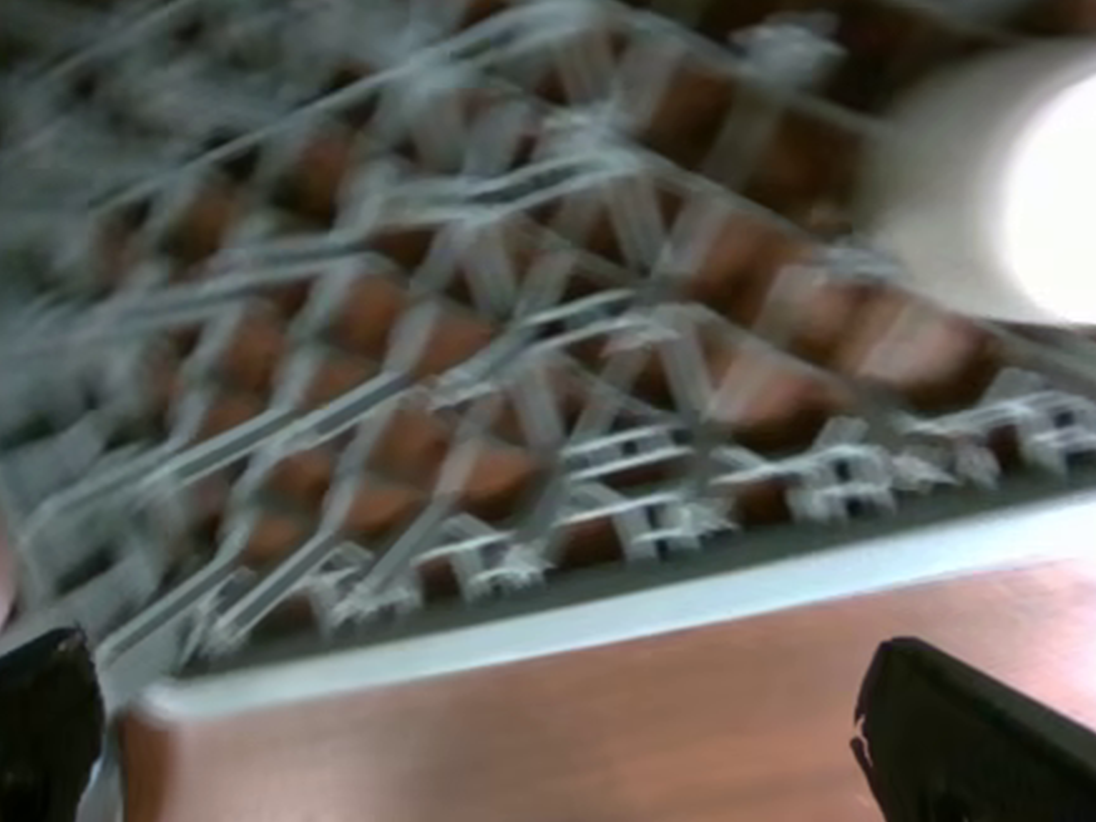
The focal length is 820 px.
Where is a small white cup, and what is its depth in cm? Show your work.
Pixel: (1079, 189)
Opposite edges: (1077, 41), (1077, 323)
Span in pixels = 323 - 41 = 282 px
Actual span ≈ 6.0 cm
Distance from the camera = focal length × actual span / span in pixels = 820 × 6.0 / 282 = 17.4 cm
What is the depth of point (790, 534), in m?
0.293
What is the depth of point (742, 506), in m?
0.294
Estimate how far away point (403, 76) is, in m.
0.290
